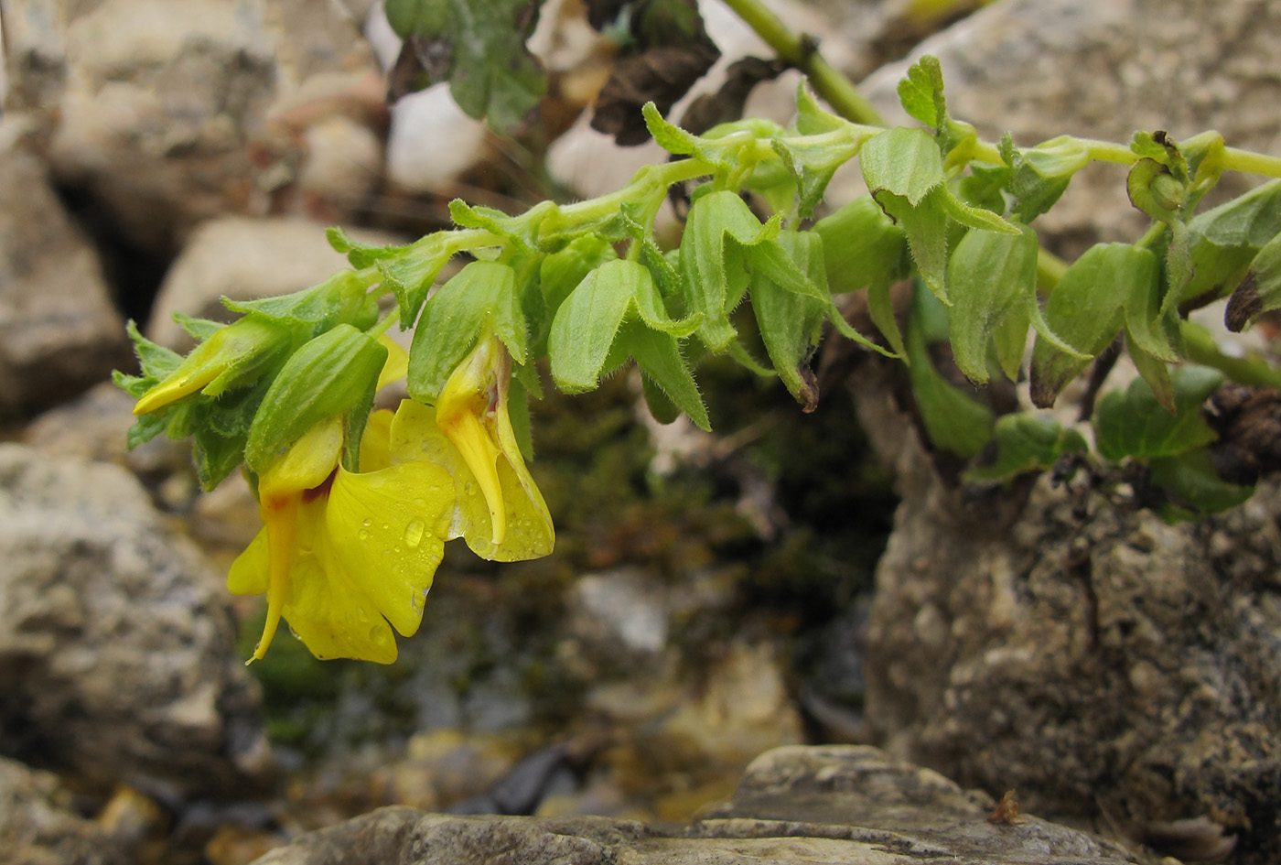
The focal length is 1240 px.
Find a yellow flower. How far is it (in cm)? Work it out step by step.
Pixel: (345, 546)
Edges: (314, 654), (381, 413)
Apparent size = sqrt((381 - 314)**2 + (654 - 413)**2) = 250 px
Physical size ~ 2.5 cm
Distance = focal length * physical size / apparent size = 1240 * 2.5 / 250 = 12.4 cm
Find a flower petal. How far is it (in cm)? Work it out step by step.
Pixel: (390, 535)
Edges: (390, 468), (396, 630)
Apparent size = sqrt((396 - 390)**2 + (630 - 468)**2) = 162 px
Physical size ~ 1.5 cm
Distance = focal length * physical size / apparent size = 1240 * 1.5 / 162 = 11.5 cm
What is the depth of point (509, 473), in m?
0.12
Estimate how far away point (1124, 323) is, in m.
0.14
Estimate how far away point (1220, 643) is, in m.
0.17
